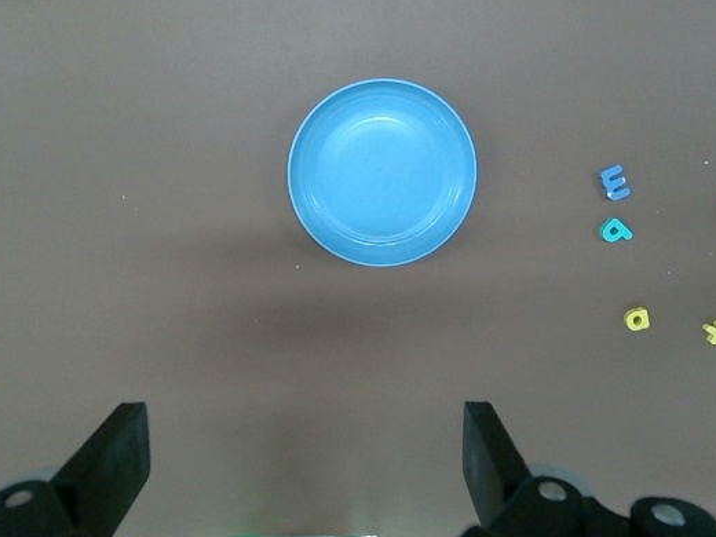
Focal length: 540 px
Side offset from my fingertips to the blue plate at x=382, y=159?
Right 53 mm.
I need the approach-axis distance from the fingertips to the blue plate at x=382, y=159.
Roughly 419 mm.
